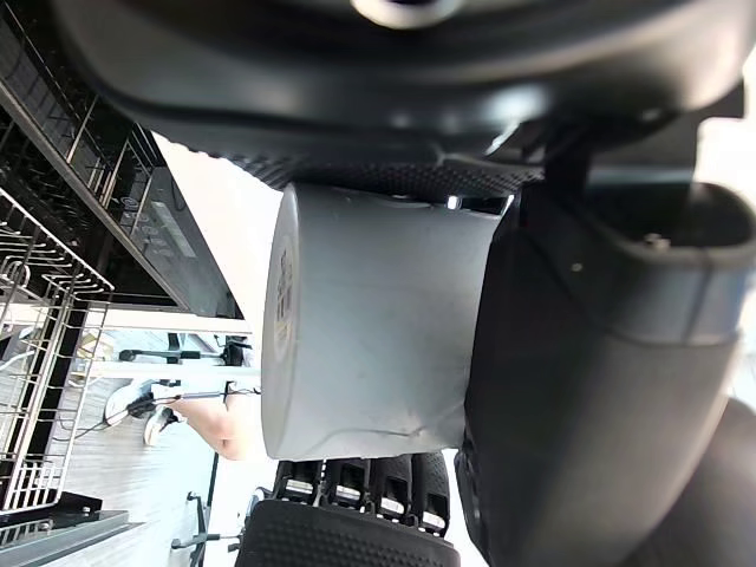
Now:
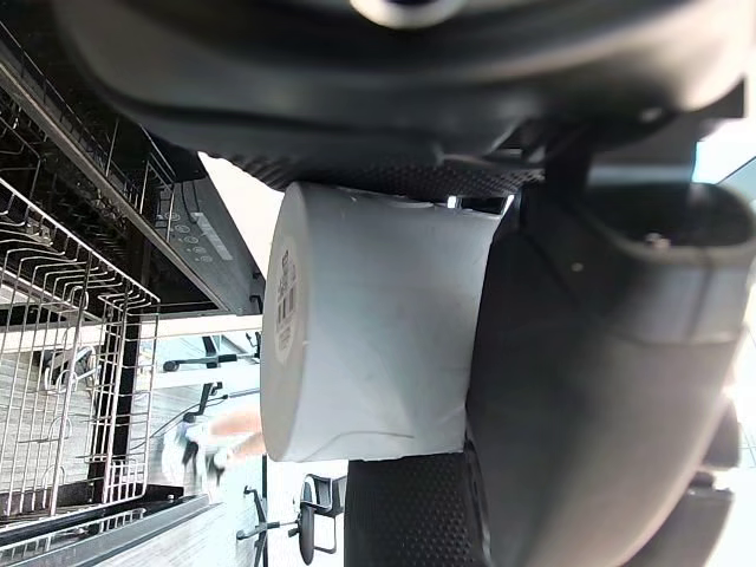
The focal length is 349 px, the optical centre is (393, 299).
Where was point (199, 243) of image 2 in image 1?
[158, 235]
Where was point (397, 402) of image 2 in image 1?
moved
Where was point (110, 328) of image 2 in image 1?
[51, 312]
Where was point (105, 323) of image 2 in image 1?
[47, 305]
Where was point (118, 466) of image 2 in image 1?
[30, 468]
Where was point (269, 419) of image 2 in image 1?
on the gripper
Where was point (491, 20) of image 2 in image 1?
on the gripper
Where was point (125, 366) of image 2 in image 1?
[61, 356]
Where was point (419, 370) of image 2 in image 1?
moved
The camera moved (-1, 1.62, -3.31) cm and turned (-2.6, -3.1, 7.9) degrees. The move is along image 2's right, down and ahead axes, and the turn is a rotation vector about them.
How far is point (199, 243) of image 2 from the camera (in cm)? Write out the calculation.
Match in image 1: (158, 235)
Lens distortion: small
With the camera's turn undone = (158, 235) rotated by (2.6, 3.1, -7.9) degrees = (176, 252)
Parallax in x = 176 - 199 = -23 px
Pixels from centre = 176 - 393 = -217 px
Depth = (focal length * move right - pixels from centre * move ahead) / parallax = (349 * (-1) - (-217) * (-3.31)) / (-23) = (-349 - 718.27) / (-23) = -1067.27 / (-23) = 46.4 cm
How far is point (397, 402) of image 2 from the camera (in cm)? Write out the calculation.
Match in image 1: it moved, so can't triangulate
Depth by eye ~ 7.2 cm
